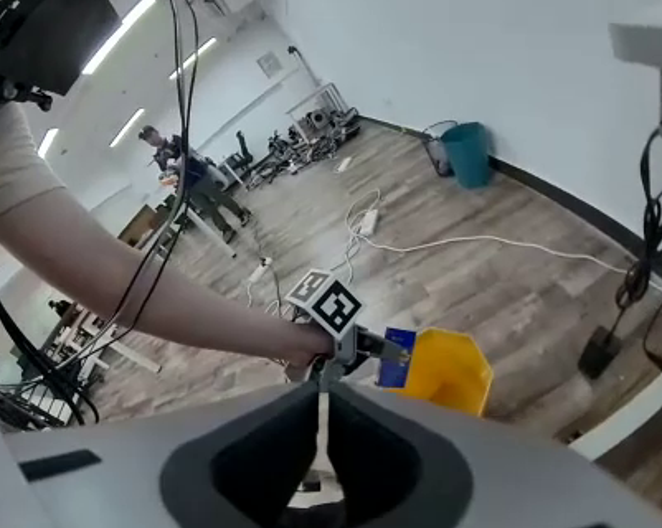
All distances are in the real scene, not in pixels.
The segment joining the spot at [233, 55] and the spot at [487, 66] has a length of 18.2 feet.
The segment joining the spot at [496, 390] and the spot at [425, 127] has a length of 6.3 feet.
The segment joining the spot at [408, 266] and the spot at [246, 61] has a length of 18.7 feet.
The scene depth at the spot at [487, 66] is 2.6 feet.
From the camera, the spot at [235, 365] is more distant than the spot at [408, 266] by 0.7 feet.
The z-distance from the camera to the spot at [496, 390] is 2.0 feet.
The spot at [425, 127] lies at roughly 5.9 feet from the camera.
From the lens, the spot at [246, 61] is about 13.9 feet away.
